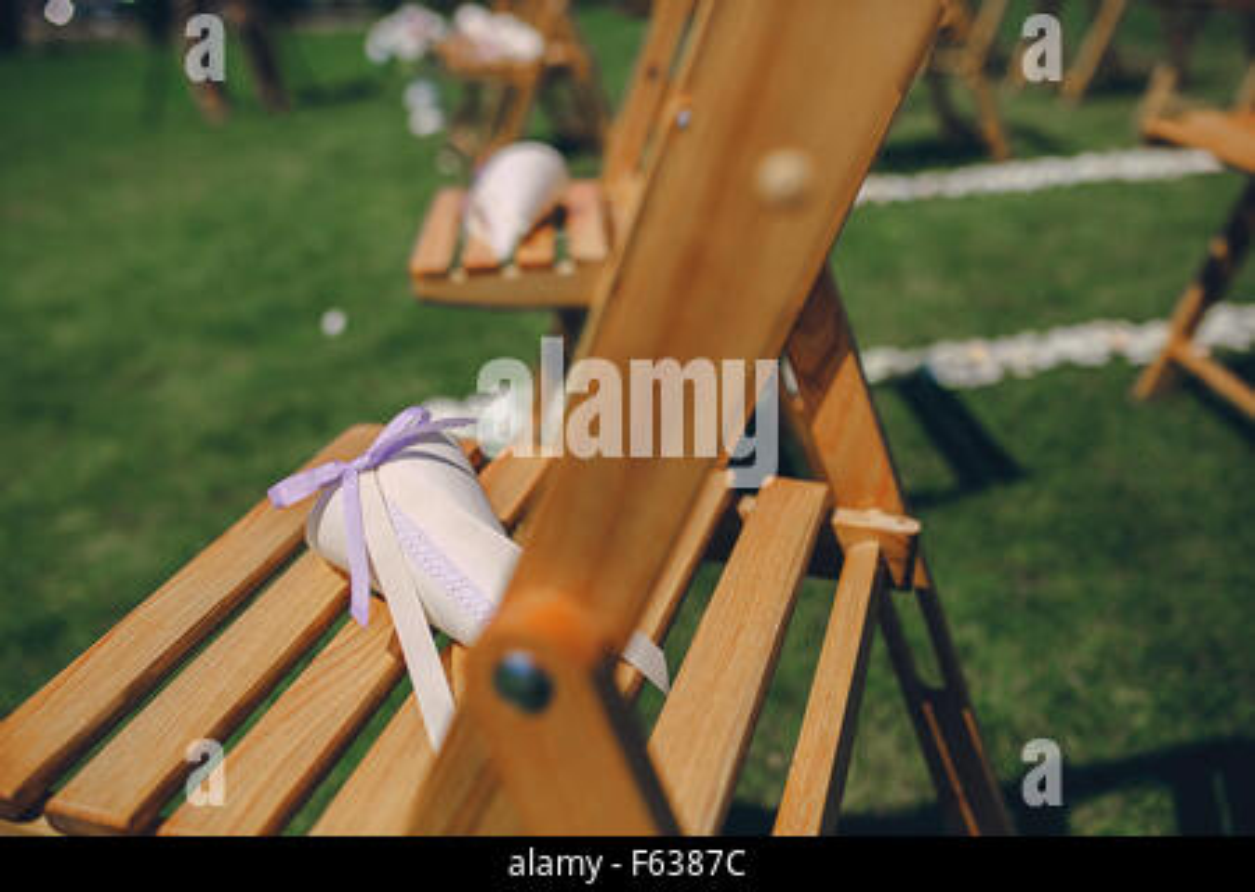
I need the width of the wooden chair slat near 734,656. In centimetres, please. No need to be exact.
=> About 4cm.
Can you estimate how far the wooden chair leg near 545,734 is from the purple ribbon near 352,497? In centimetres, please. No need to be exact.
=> About 26cm.
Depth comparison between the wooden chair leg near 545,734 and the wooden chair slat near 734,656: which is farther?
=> The wooden chair slat.
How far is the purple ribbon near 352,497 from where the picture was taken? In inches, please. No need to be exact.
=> About 25in.
